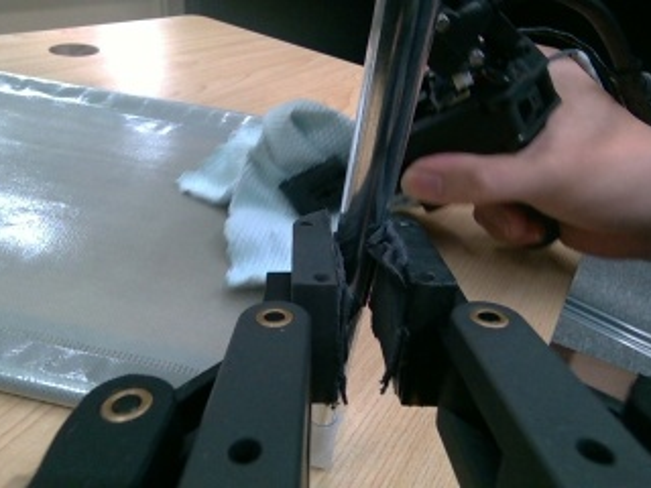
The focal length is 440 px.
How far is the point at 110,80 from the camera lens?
404 millimetres

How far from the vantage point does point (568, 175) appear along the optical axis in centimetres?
19.9

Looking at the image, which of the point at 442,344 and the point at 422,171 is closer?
the point at 442,344

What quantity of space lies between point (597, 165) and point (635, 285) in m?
1.50

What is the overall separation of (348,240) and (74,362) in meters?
0.13

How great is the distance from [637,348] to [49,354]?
142.1cm

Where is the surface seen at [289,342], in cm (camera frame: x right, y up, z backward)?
(-0.6, -1.5, -6.8)

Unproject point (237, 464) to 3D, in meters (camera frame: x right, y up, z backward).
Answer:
(-0.010, -0.024, -0.048)

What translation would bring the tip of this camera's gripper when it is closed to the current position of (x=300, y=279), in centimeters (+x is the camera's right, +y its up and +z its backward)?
(-1.0, -0.4, 3.1)

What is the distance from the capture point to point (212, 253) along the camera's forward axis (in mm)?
230

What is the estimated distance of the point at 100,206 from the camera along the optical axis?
0.811 ft

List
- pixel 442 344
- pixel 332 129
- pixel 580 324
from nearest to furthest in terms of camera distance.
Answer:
pixel 442 344
pixel 332 129
pixel 580 324

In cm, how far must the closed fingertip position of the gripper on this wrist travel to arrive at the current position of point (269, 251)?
11.4

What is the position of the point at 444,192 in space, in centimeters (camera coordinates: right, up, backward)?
(5.5, 2.4, -20.8)

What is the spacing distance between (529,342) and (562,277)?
21.5 cm

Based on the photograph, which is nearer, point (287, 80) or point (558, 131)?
point (558, 131)

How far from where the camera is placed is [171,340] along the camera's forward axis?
0.596 feet

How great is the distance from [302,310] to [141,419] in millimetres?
31

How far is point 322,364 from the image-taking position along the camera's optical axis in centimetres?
8.2

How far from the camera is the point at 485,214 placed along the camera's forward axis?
23.8 cm

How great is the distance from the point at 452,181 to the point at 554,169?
0.04 m

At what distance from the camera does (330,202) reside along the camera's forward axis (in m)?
0.24

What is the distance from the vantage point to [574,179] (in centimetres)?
20.0

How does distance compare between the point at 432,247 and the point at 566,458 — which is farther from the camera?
the point at 432,247

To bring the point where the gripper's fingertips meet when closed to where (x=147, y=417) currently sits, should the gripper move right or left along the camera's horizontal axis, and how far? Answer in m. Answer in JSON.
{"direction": "left", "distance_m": 0.028}

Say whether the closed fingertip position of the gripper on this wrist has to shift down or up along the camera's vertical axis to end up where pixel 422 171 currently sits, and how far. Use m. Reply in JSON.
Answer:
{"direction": "up", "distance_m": 0.036}

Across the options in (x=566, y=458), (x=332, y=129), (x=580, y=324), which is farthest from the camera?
(x=580, y=324)
